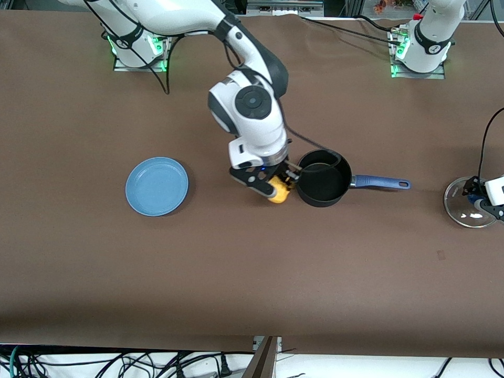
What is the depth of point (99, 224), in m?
1.07
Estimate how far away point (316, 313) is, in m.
0.99
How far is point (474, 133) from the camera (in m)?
1.18
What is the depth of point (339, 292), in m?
1.01
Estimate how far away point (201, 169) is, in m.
1.13
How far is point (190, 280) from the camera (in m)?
1.02
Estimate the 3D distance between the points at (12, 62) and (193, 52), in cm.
66.7
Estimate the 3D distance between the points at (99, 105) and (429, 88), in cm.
117.6
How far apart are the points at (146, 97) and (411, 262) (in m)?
1.05
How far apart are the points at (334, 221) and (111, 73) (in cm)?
96.4
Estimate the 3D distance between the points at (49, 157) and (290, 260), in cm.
86.8
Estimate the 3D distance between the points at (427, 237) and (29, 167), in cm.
130.5
